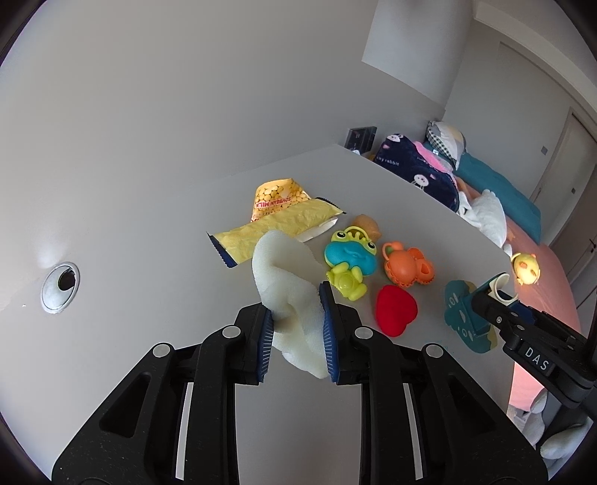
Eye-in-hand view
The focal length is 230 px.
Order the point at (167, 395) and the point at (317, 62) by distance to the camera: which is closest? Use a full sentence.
Between the point at (167, 395) and the point at (317, 62), the one closer to the camera is the point at (167, 395).
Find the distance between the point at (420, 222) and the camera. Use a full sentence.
Seen from the camera, the point at (420, 222) lies at a depth of 34.6 centimetres.
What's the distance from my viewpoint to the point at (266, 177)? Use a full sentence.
The point at (266, 177) sits 34.4 centimetres from the camera.
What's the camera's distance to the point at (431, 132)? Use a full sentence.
Seen from the camera, the point at (431, 132) lies at a depth of 145.7 centimetres.
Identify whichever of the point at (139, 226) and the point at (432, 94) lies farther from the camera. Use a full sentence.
Ranking the point at (139, 226) and the point at (432, 94) by depth, the farther comes out as the point at (432, 94).
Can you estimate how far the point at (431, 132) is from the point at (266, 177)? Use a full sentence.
The vector from the point at (266, 177) to the point at (431, 132) has a length of 171.4 centimetres.
